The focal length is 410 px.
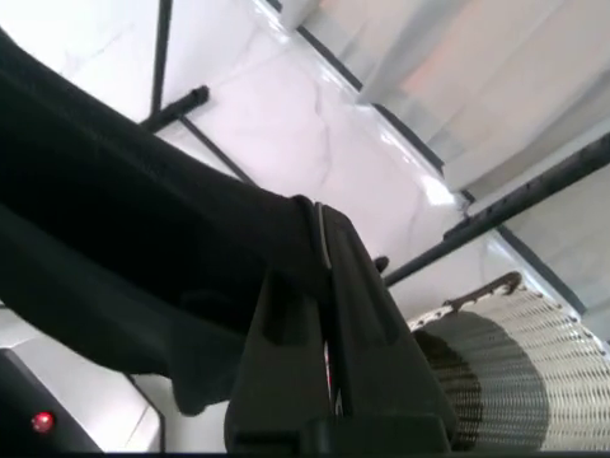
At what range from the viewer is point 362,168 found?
1338 mm

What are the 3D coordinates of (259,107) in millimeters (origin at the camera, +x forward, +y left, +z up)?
(1291, 144, 383)

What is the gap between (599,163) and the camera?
0.510 meters

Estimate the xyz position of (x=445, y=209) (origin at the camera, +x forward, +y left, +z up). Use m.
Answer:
(1.399, -0.464, 0.066)

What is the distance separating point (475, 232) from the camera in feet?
2.230

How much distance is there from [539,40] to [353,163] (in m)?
0.581

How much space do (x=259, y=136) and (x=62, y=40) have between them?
0.624 metres

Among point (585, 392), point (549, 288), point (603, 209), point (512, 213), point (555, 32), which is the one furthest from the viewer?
point (549, 288)

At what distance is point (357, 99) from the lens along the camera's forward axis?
4.701ft

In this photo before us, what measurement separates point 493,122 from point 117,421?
1244 millimetres

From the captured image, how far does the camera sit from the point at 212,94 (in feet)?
4.079

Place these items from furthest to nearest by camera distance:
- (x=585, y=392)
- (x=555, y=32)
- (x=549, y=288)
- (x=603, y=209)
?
(x=549, y=288) > (x=603, y=209) > (x=555, y=32) > (x=585, y=392)

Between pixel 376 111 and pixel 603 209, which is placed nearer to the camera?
pixel 603 209

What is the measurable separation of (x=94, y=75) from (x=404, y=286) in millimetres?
1070

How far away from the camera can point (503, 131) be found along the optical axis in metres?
1.247

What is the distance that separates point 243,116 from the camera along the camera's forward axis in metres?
1.252

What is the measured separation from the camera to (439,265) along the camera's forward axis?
1.294m

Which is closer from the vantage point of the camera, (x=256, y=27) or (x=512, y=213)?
(x=512, y=213)

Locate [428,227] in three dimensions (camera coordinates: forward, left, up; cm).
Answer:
(134.2, -39.3, 0.6)

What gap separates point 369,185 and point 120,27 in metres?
0.908

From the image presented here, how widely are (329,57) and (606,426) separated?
1.270 metres

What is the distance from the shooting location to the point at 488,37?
1.156m

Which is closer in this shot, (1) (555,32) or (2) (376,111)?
(1) (555,32)
